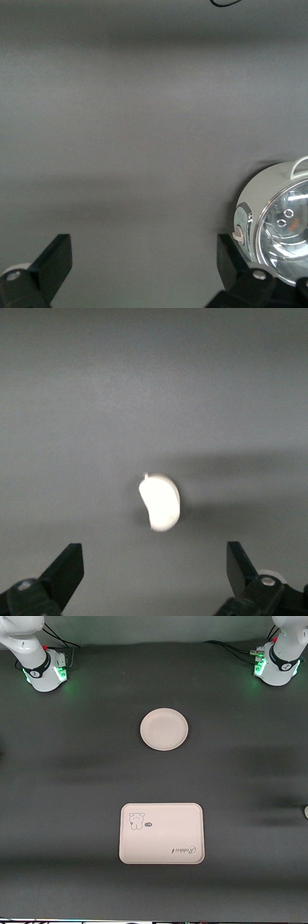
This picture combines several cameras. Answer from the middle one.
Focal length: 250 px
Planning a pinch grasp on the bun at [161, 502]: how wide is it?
4.3 cm

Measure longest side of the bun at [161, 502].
6.9 cm

